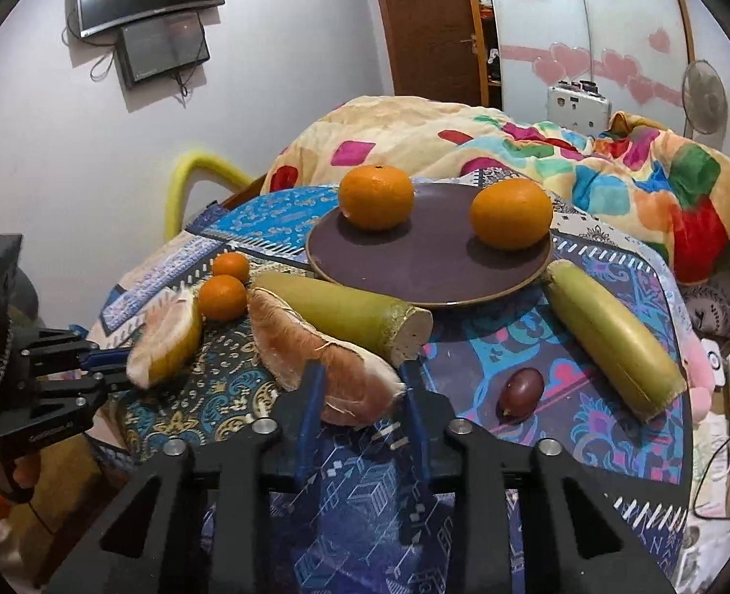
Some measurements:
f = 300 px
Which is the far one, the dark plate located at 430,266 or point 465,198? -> Point 465,198
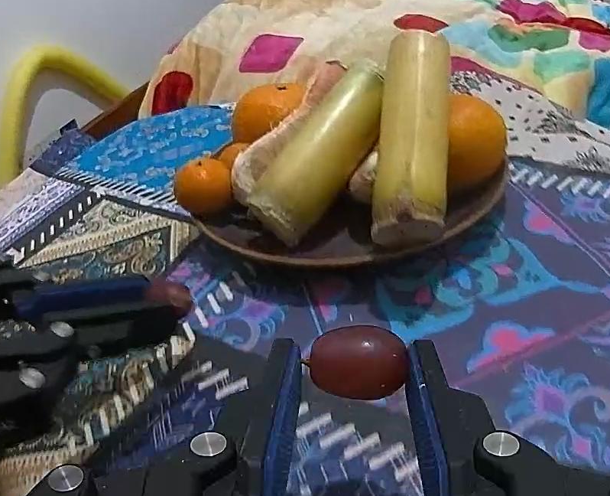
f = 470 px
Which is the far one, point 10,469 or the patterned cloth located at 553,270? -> The patterned cloth located at 553,270
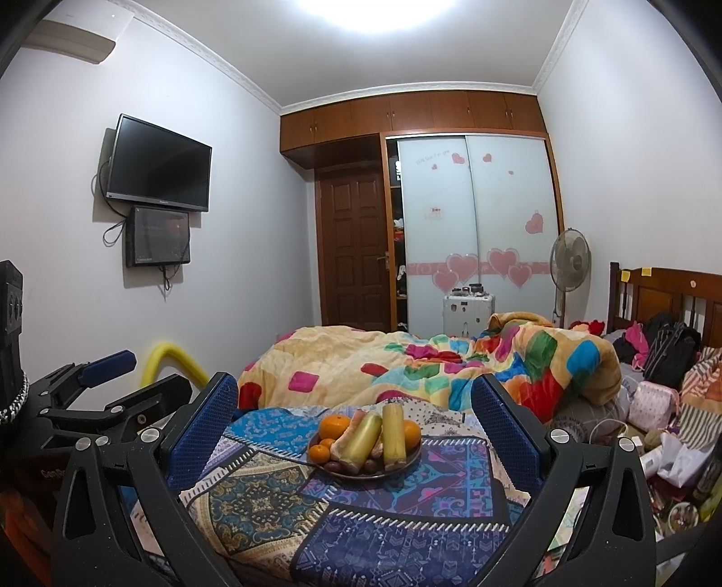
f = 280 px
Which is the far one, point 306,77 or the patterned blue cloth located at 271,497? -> Point 306,77
